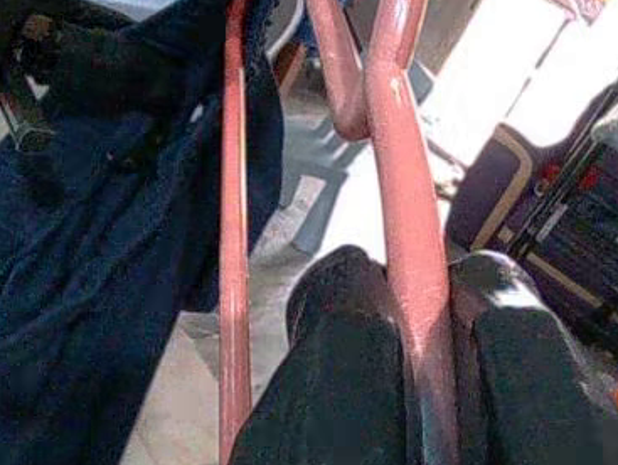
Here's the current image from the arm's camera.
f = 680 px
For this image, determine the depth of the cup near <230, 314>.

Not visible

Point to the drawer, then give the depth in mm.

Not in view

How much distance separates the camera from the surface at <46, 293>?

323 mm

